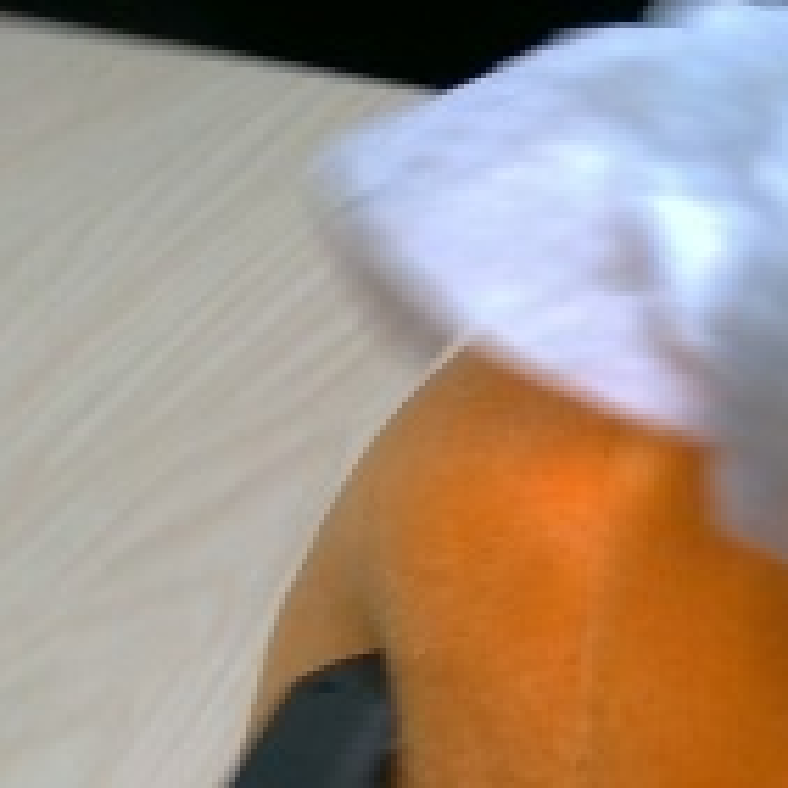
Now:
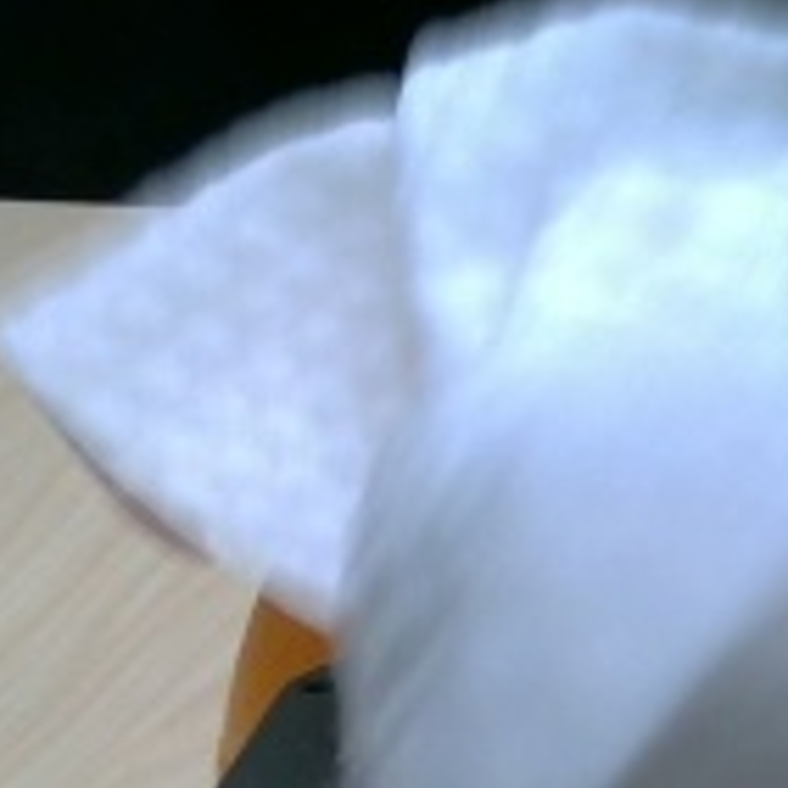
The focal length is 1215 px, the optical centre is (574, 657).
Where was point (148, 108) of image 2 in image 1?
out of view
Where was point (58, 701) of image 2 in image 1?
out of view
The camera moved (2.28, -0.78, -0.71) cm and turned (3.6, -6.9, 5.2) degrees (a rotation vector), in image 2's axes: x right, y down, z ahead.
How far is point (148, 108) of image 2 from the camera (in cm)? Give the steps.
Match in image 1: out of view, so can't triangulate
Estimated depth ≈ 114.7 cm
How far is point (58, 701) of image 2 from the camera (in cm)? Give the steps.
Match in image 1: out of view, so can't triangulate
Estimated depth ≈ 27.6 cm
